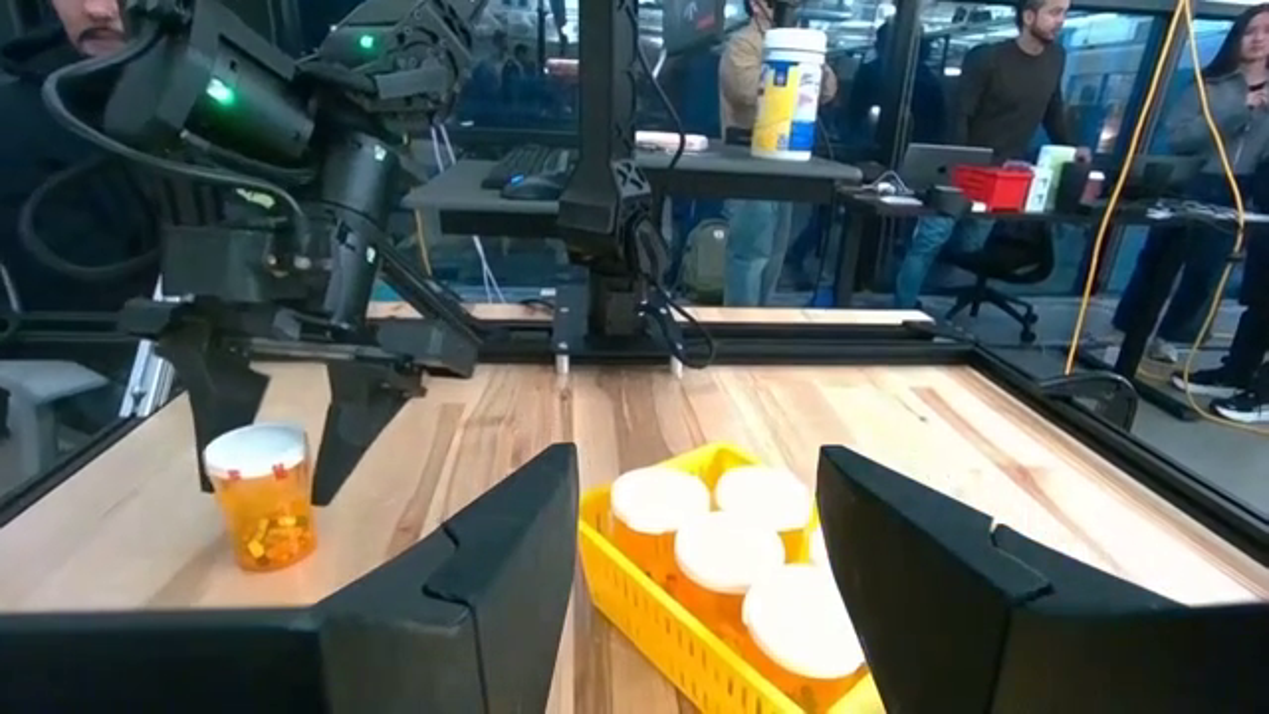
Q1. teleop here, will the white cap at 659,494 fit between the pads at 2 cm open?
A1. no

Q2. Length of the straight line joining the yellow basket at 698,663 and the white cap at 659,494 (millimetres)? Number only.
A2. 76

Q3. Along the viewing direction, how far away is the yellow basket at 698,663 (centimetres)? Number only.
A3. 25.0

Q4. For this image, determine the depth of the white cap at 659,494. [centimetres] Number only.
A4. 30.0

